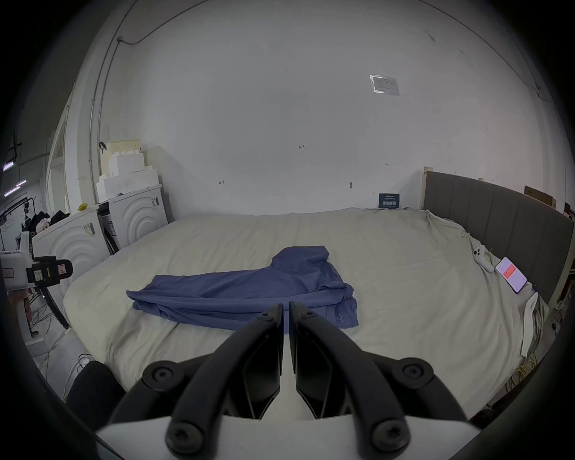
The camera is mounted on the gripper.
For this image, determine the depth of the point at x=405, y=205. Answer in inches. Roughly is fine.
about 44 in
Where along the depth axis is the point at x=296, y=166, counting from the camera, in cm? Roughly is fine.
about 115 cm
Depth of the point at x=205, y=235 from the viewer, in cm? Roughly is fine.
about 87 cm
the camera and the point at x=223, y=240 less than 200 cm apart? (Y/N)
Y
